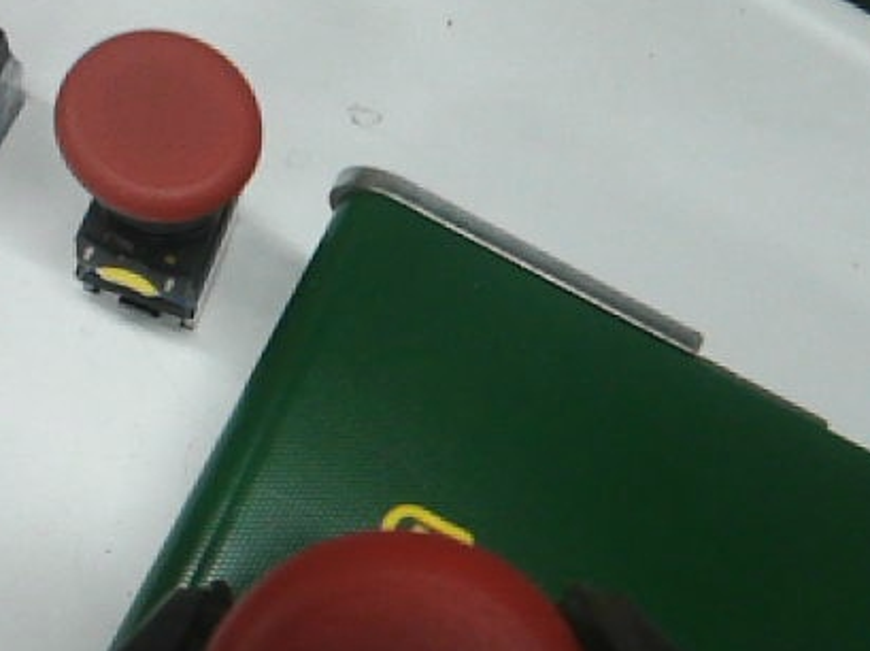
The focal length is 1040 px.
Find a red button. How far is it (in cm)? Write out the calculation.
Position in the image: (156, 115)
Endpoints: (56, 127), (260, 127)
Apparent size = 260 − 56 = 204 px
Real size ≈ 3.7 cm
Depth = focal length × real size ÷ apparent size = 1040 × 3.7 ÷ 204 = 18.9 cm
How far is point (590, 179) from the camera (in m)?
0.298
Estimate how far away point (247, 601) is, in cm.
10.6
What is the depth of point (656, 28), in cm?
31.4
